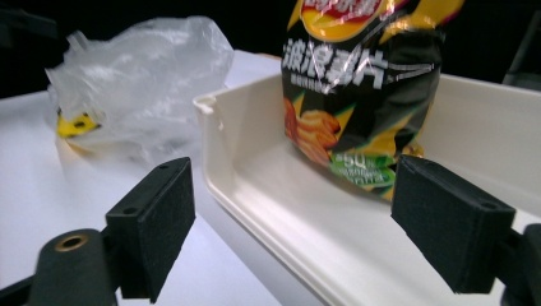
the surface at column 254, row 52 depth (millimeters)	1574
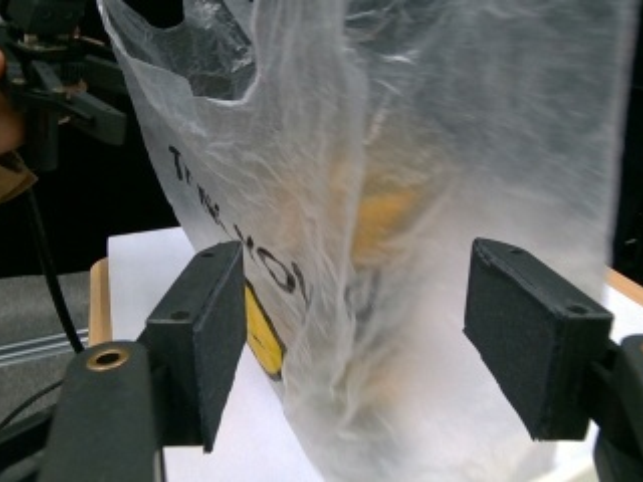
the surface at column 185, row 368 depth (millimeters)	69
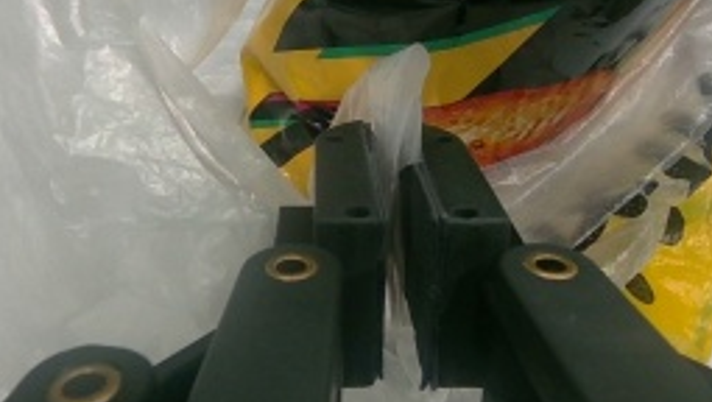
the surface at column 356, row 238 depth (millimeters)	81
